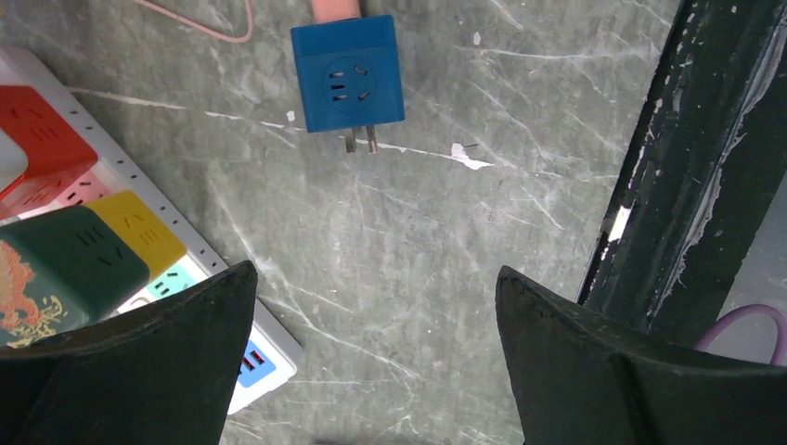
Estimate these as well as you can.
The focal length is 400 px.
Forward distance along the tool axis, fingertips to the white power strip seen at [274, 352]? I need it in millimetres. 39 millimetres.
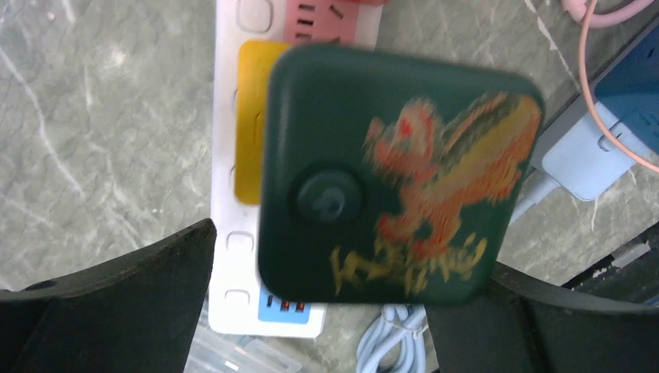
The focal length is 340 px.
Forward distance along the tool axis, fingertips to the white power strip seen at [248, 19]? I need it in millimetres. 72 millimetres.
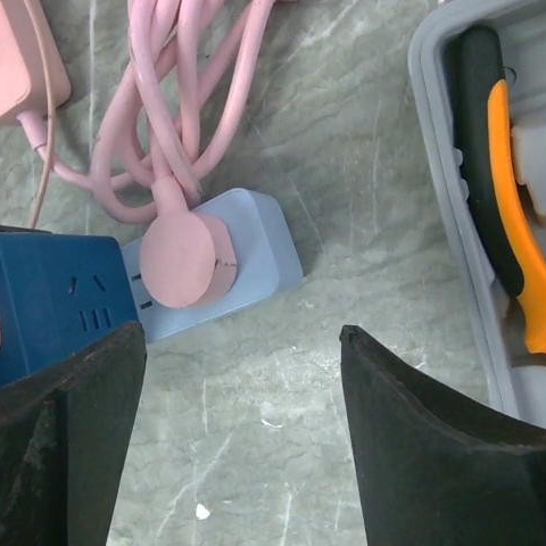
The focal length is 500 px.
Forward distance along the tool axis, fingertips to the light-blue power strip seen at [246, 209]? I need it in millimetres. 54 millimetres.
